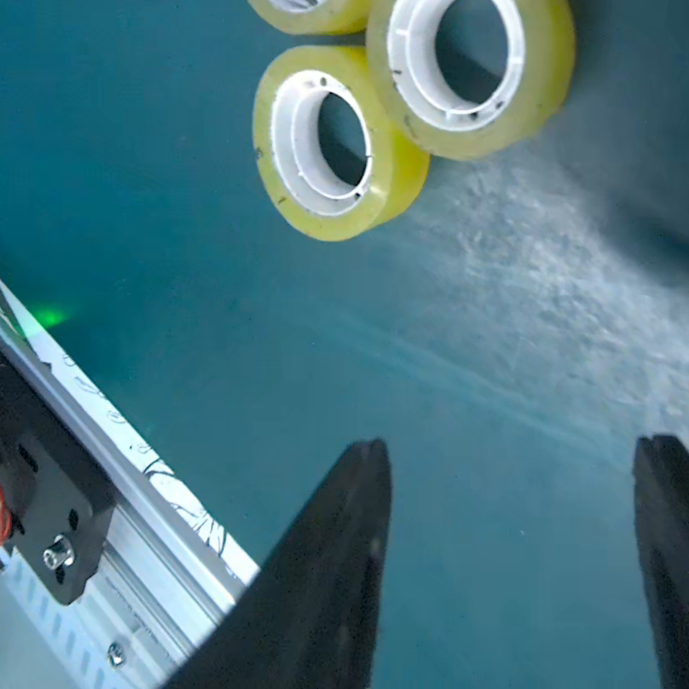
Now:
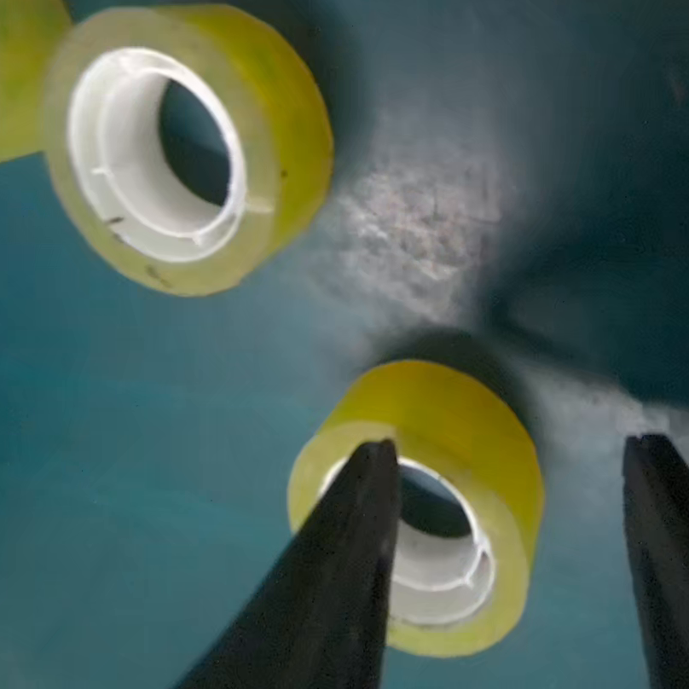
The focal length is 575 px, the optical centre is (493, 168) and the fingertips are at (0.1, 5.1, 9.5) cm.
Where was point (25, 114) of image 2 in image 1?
out of view
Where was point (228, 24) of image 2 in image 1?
out of view
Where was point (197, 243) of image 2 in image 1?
[447, 118]
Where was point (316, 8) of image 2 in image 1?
out of view
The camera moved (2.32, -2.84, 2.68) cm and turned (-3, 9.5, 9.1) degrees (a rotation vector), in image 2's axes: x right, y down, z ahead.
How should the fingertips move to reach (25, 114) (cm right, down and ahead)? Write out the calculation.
Same point in image 1: out of view, so can't triangulate
Depth ~ 11.4 cm
Right of the camera = (x - centre x) * depth / focal length = (25 - 493) * 11.4 / 575 = -9.3 cm
Down from the camera = (y - centre y) * depth / focal length = (114 - 168) * 11.4 / 575 = -1.1 cm
Offset = (right, down, depth) - fingertips = (-9.3, -1.1, 11.4) - (0.1, 5.1, 9.5) = (-9.4, -6.2, 1.9) cm
Between the fingers? no
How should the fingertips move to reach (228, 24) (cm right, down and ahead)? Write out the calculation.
Same point in image 1: out of view, so can't triangulate
Depth ~ 10.3 cm
Right of the camera ~ -4.8 cm
Down from the camera ~ -2.4 cm
Offset = (right, down, depth) - fingertips = (-4.8, -2.4, 10.3) - (0.1, 5.1, 9.5) = (-4.9, -7.5, 0.8) cm
Between the fingers? no
